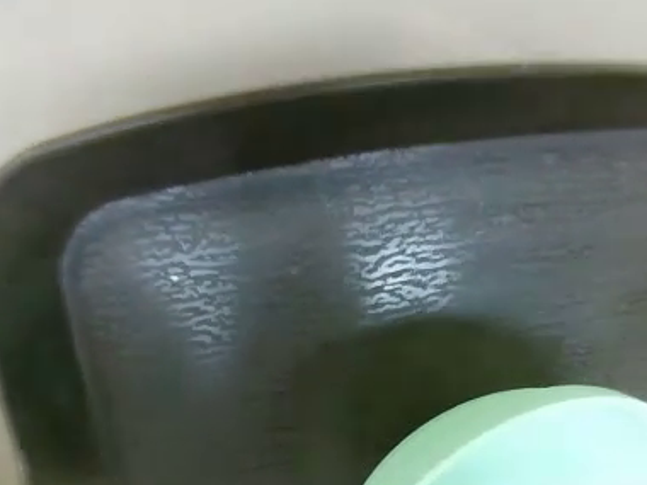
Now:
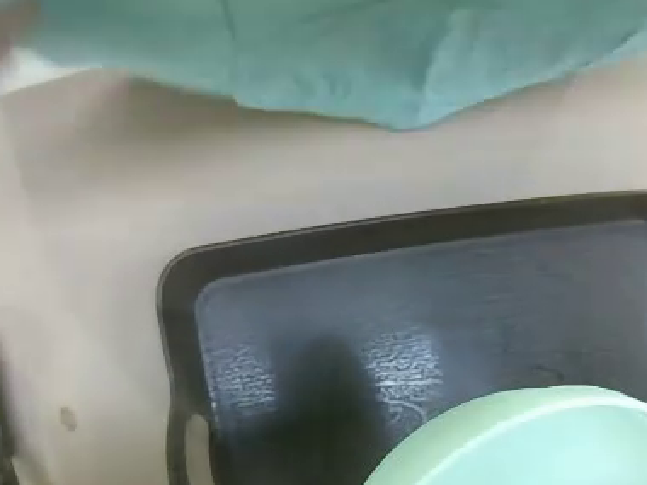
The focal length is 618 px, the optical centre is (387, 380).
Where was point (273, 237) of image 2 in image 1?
[224, 110]
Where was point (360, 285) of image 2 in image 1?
[421, 214]
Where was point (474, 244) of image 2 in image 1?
[646, 143]
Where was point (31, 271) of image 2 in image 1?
out of view
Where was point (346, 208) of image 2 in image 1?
[396, 45]
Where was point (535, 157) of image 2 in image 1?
out of view
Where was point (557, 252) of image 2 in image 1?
out of view
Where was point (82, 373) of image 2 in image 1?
out of view
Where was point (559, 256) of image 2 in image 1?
out of view
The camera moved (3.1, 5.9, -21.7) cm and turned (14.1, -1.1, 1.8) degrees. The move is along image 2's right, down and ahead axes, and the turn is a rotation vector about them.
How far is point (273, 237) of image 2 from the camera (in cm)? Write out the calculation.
Match in image 1: (224, 110)
Lens distortion: too large to triangulate
Depth ≈ 36.9 cm
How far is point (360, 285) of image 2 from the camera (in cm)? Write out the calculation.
Match in image 1: (421, 214)
Lens distortion: small
Without the rotation = (421, 214) rotated by (-14.1, 1.1, -1.8) degrees = (429, 369)
Shift in y = 369 - 285 = 84 px
Pixels from centre = 369 - 380 = -11 px
Depth = (focal length × move down - pixels from centre × move ahead) / shift = (618 × 5.9 - (-11) × (-21.7)) / 84 = (3646.2 - 238.7) / 84 = 3407.5 / 84 = 40.6 cm
